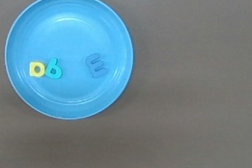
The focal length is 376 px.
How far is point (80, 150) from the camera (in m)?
0.627
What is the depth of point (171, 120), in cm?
61.9
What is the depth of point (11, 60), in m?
0.581
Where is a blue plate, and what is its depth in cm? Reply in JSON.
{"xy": [69, 69], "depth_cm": 59.7}
